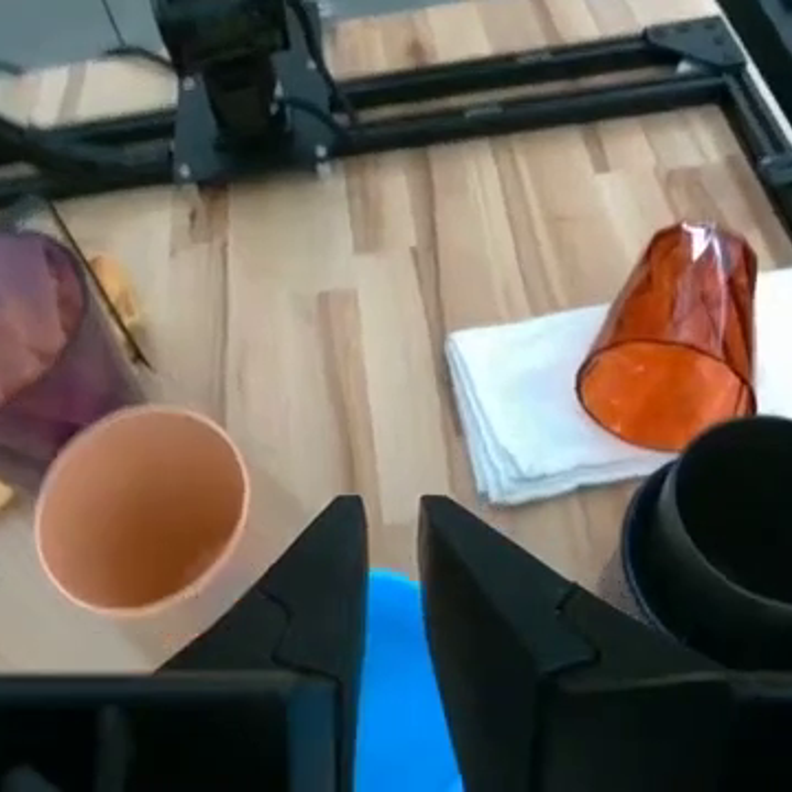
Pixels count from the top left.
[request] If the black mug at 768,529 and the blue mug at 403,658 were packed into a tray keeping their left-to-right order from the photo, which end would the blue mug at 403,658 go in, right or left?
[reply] left
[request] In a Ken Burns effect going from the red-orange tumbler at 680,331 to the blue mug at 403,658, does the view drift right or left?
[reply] left
